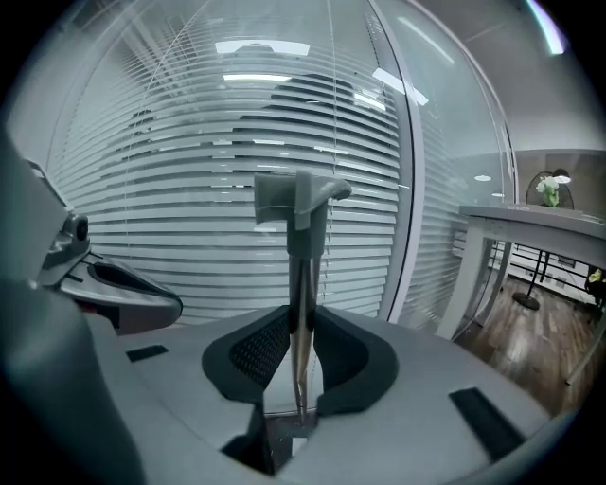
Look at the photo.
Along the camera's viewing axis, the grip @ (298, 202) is 71mm out.
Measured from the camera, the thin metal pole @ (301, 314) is 96mm away.
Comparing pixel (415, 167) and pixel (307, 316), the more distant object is pixel (415, 167).
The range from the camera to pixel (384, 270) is 271mm.
